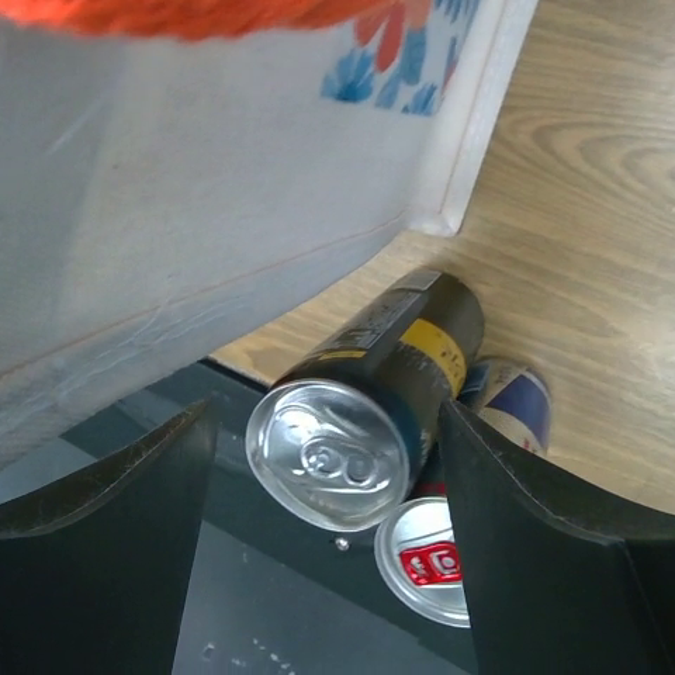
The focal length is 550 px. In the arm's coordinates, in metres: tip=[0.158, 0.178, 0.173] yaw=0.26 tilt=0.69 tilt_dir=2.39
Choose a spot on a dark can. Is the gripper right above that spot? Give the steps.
Dark can: pixel (341, 435)
Spot straight below the gripper: (354, 386)
Gap right in the image ≈ -0.003 m
Gap up in the image ≈ -0.015 m
Image right, in the arm's axes = (cos(yaw), sin(yaw)) = (cos(0.26), sin(0.26)) = (0.966, 0.257)
Image up, in the arm's axes = (-sin(yaw), cos(yaw)) = (-0.257, 0.966)
Move = gap right · image right + gap up · image up = -0.003 · (0.966, 0.257) + (-0.015) · (-0.257, 0.966) = (0.001, -0.015) m
Target = tip + move = (0.158, 0.178) + (0.001, -0.015) = (0.159, 0.163) m
Distance to move = √(0.001² + (-0.015)²) = 0.015 m
Lined up (within 0.02 m)? 0.015 < 0.02, so yes
